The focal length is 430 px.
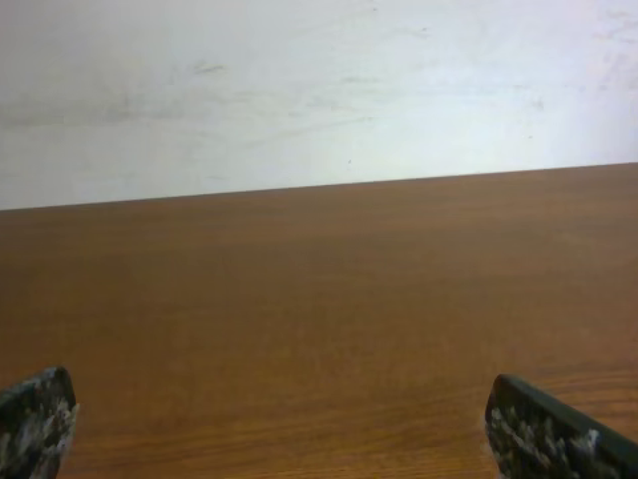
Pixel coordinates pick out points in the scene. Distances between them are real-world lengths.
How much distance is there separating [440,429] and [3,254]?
19.67 inches

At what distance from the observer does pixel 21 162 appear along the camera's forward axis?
55.7 cm

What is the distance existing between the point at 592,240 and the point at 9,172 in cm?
73.2

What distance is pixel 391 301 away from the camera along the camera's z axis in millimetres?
400

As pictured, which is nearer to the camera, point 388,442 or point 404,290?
point 388,442

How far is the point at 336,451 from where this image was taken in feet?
0.883

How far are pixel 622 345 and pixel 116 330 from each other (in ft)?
1.359

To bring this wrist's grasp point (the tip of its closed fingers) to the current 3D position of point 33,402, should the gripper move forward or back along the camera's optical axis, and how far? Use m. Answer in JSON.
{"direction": "back", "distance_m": 0.020}

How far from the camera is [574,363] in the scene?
334 millimetres

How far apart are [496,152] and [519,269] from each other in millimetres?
266

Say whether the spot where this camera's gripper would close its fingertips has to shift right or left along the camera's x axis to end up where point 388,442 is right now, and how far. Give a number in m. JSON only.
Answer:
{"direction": "right", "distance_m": 0.051}

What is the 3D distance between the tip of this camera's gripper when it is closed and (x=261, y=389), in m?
0.232

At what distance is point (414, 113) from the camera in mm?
604

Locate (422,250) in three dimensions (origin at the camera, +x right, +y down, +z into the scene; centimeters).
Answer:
(11.0, 1.2, 47.6)

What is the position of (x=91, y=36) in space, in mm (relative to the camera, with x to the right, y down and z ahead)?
(-275, -245, 499)

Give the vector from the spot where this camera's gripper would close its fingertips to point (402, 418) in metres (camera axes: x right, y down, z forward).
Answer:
(0.062, 0.085, 0.196)

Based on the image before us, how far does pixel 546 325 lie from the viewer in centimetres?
37.1

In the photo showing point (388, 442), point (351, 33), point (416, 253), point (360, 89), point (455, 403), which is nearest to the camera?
point (388, 442)

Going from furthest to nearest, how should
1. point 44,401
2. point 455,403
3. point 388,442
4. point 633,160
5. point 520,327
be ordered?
point 633,160, point 520,327, point 455,403, point 388,442, point 44,401

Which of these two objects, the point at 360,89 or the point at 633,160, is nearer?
the point at 360,89

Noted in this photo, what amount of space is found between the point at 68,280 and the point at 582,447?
474mm

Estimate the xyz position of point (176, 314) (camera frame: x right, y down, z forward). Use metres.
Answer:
(-0.130, 0.068, 0.384)

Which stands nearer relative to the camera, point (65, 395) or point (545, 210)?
point (65, 395)

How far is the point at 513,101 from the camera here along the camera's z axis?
0.616 meters

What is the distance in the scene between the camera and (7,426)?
6.7cm

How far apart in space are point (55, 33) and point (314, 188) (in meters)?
0.377

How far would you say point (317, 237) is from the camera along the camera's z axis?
1.649 feet
